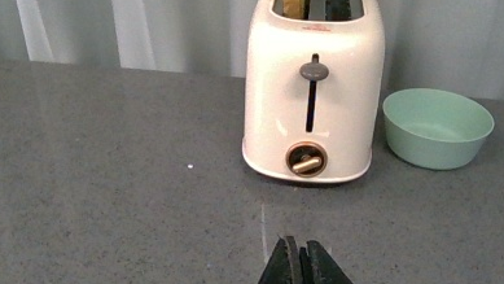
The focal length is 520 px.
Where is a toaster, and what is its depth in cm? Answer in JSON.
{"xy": [314, 69], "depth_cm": 42.5}
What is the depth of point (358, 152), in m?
0.50
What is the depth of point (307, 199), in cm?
51.5
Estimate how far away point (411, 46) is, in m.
0.71
